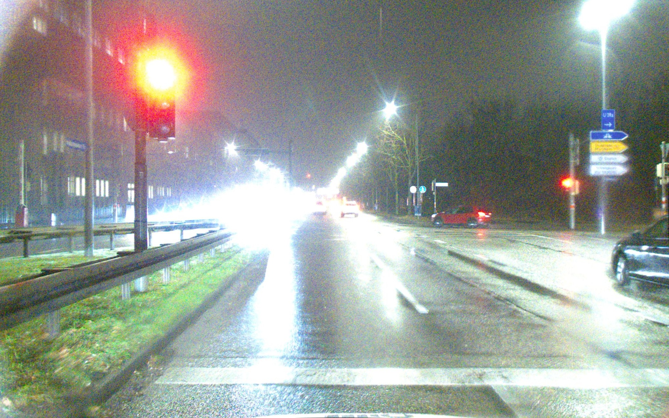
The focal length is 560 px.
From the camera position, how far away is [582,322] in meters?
7.62

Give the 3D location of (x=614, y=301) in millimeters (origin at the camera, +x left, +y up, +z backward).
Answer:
(-4438, -1482, -9090)

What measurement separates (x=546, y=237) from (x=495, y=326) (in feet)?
60.3

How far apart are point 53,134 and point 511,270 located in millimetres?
47174

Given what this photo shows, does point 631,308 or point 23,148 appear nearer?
point 631,308

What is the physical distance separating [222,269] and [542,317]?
20.2 ft

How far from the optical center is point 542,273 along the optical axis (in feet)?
42.1

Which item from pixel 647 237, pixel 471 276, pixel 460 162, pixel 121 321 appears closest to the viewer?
pixel 121 321

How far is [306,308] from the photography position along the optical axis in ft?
27.4

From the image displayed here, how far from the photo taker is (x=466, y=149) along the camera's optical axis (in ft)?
239

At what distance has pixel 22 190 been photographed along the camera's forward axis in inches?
1451

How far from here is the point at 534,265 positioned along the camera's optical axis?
14.3 m

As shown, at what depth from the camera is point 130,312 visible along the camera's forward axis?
22.0 feet

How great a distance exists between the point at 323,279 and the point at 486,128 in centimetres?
6171

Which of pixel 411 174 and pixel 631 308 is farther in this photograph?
pixel 411 174

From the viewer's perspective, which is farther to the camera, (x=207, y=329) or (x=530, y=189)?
(x=530, y=189)

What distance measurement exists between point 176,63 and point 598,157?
22684 mm

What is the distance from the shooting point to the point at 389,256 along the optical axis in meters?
16.6

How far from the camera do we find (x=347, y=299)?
931 cm

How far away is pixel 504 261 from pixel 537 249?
418 centimetres

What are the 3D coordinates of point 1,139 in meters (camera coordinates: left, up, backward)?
(25.12, 4.68, -41.73)

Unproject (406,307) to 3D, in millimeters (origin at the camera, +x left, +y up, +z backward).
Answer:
(-1022, -1495, -8629)

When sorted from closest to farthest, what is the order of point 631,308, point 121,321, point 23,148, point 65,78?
point 121,321 < point 631,308 < point 23,148 < point 65,78
